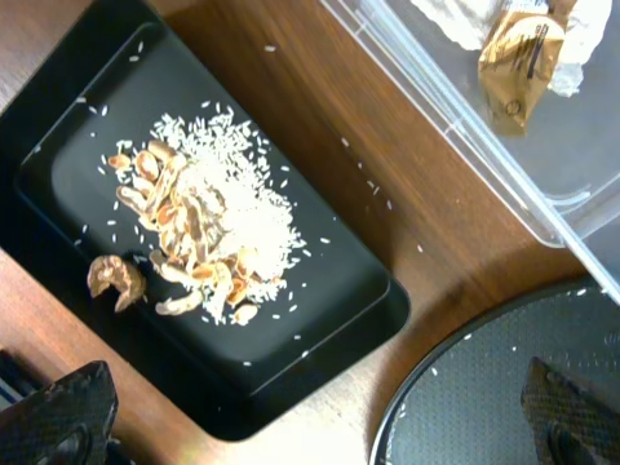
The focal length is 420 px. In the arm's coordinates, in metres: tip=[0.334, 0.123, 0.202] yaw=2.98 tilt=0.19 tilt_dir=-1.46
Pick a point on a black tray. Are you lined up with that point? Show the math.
Black tray: at (32, 191)
Where the gripper would land: (338, 201)
Offset right in the image ~ -0.225 m
Offset up in the image ~ 0.004 m
Image right, in the arm's axes = (cos(yaw), sin(yaw)) = (cos(2.98), sin(2.98)) = (-0.987, 0.161)
Image up, in the arm's axes = (-sin(yaw), cos(yaw)) = (-0.161, -0.987)
Move = offset right * image right + offset up * image up = -0.225 * (-0.987, 0.161) + 0.004 * (-0.161, -0.987) = (0.221, -0.040) m
New position = tip + move = (0.334, 0.123) + (0.221, -0.040) = (0.555, 0.083) m
Length of the move = sqrt(0.221**2 + (-0.040)**2) = 0.225 m
Lined up (within 0.02 m)? 0.225 >= 0.02, so no
